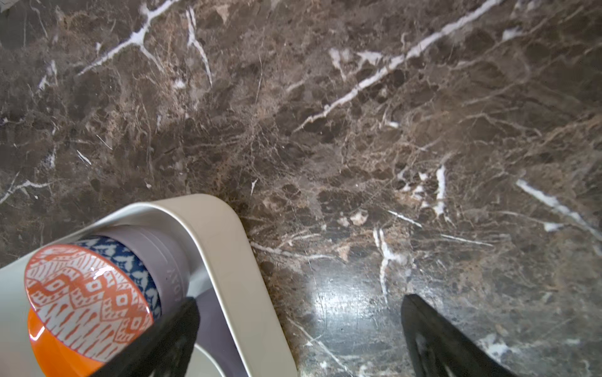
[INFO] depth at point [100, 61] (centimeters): 24.1
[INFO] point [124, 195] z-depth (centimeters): 26.3
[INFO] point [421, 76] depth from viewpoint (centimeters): 17.0
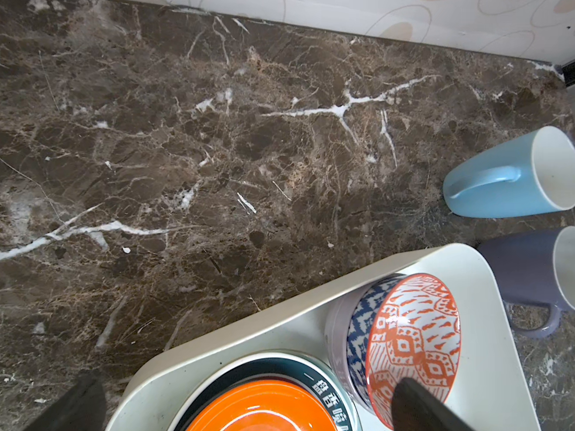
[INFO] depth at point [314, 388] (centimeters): 26.3
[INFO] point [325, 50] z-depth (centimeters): 37.0
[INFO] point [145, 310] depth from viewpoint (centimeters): 23.6
